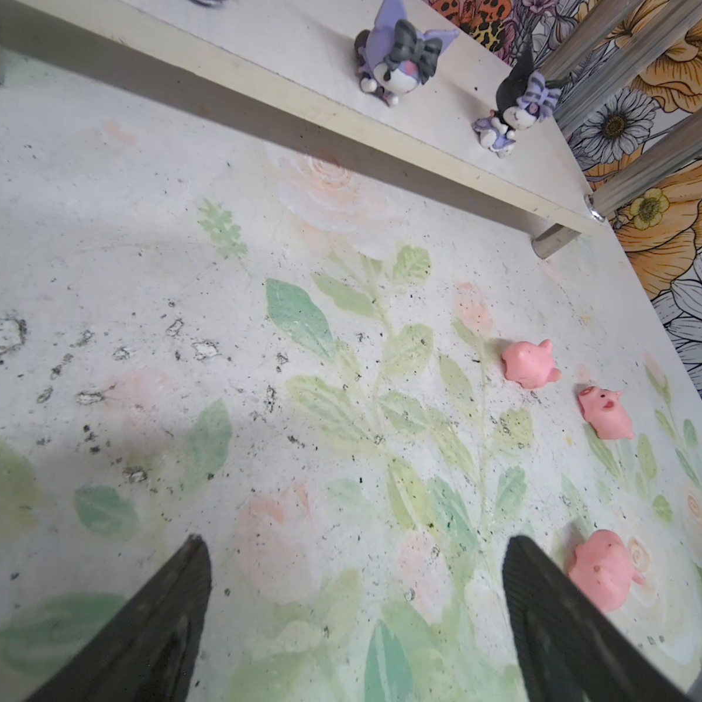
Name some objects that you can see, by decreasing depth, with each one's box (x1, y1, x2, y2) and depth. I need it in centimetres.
1. pink pig figurine: [579, 386, 634, 440]; 33.7 cm
2. pink pig figurine: [501, 340, 562, 390]; 29.5 cm
3. purple black cartoon figurine: [472, 42, 561, 157]; 26.5 cm
4. pink pig figurine: [568, 529, 645, 613]; 24.0 cm
5. purple black cartoon figurine: [355, 0, 460, 106]; 20.3 cm
6. white wooden shelf: [16, 0, 606, 233]; 20.3 cm

